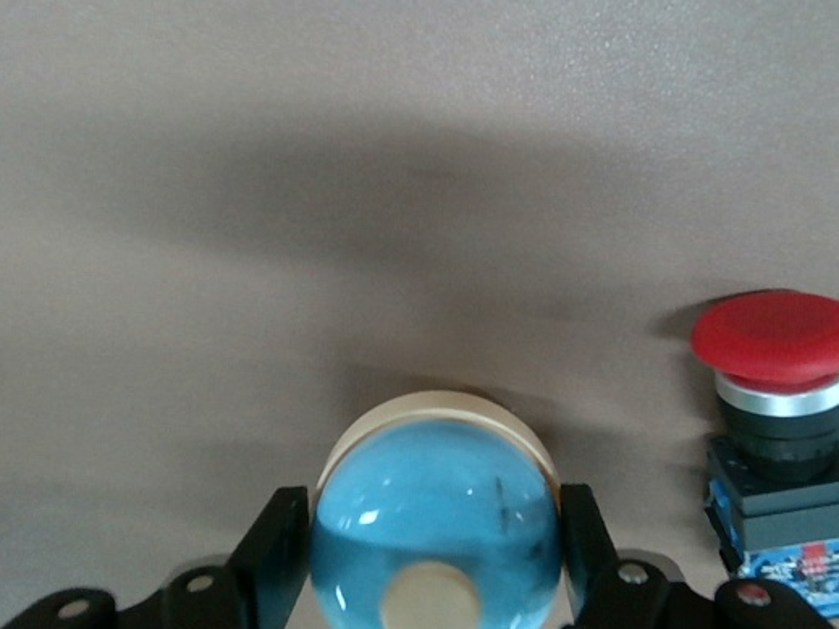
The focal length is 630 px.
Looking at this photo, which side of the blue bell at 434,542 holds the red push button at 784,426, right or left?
right
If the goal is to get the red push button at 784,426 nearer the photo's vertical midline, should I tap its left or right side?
right
